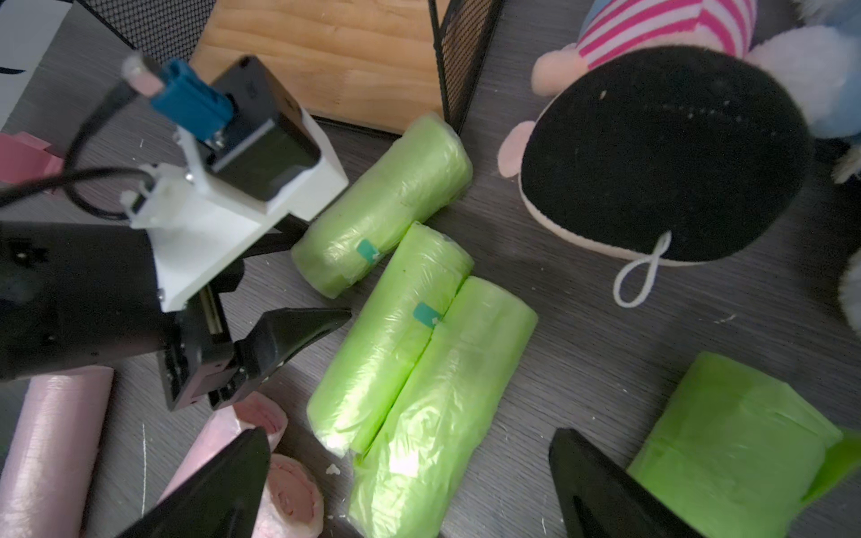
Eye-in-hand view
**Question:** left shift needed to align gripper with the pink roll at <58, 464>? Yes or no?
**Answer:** Yes

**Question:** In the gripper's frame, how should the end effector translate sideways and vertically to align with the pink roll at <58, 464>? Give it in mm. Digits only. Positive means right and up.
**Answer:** [-285, -147]

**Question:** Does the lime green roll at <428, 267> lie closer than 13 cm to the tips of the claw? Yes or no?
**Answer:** Yes

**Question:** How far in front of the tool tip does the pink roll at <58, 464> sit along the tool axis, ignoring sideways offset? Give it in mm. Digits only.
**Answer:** 85

